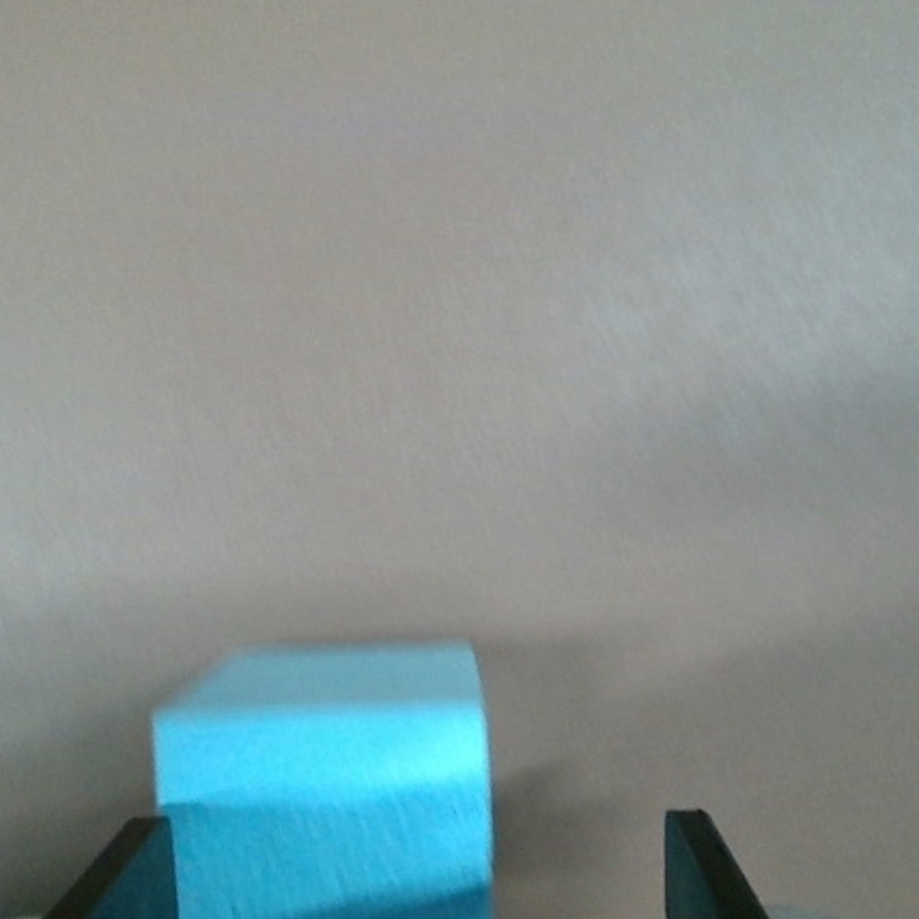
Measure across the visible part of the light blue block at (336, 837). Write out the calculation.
Physical size ~ 5.6 cm
Edge pixels: (176, 844), (492, 832)
Size in pixels = sqrt((492 - 176)**2 + (844 - 832)**2) = 316 px
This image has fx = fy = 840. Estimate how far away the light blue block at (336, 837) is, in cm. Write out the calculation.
Depth = focal length * physical size / size in pixels = 840 * 5.6 / 316 = 14.9 cm
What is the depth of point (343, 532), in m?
0.208
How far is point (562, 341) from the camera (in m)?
0.207
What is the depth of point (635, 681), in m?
0.211
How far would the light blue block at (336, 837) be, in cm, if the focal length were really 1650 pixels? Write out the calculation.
Depth = focal length * physical size / size in pixels = 1650 * 5.6 / 316 = 29.2 cm
